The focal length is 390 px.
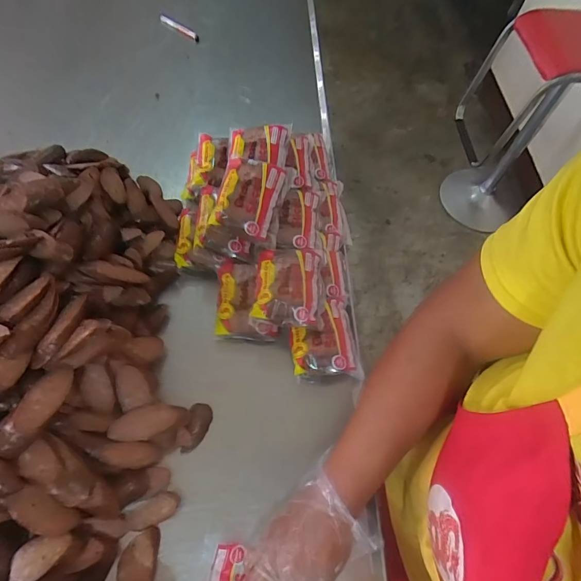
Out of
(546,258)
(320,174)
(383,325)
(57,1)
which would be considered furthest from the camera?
(383,325)

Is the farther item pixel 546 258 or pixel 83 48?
pixel 83 48

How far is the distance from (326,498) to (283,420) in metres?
0.136

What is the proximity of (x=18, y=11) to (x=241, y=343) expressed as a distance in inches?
53.08

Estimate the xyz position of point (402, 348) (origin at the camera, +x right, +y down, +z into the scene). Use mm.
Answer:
(127, 66, 440)

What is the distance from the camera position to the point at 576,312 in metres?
0.252

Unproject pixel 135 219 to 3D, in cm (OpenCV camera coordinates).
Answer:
(-28.3, -13.0, 70.7)

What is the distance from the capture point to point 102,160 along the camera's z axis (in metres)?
0.735

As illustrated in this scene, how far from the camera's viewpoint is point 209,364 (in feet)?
1.992

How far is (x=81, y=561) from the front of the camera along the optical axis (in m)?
0.461

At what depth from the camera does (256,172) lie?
627 millimetres

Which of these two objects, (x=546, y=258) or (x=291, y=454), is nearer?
(x=546, y=258)

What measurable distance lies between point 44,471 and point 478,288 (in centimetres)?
52.9

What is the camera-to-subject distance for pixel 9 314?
476 millimetres

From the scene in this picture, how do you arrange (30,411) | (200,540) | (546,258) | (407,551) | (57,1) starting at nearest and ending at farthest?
1. (546,258)
2. (30,411)
3. (200,540)
4. (407,551)
5. (57,1)

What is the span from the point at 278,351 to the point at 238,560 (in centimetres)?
29.0

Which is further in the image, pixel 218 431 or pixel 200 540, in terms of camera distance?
pixel 218 431

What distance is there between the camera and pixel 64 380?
1.587 ft

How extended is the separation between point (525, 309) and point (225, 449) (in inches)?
17.18

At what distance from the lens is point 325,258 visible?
2.164ft

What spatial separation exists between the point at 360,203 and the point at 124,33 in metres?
1.180

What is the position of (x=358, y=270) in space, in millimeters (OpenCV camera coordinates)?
(301, -90, 1705)

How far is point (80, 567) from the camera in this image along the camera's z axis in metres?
0.459
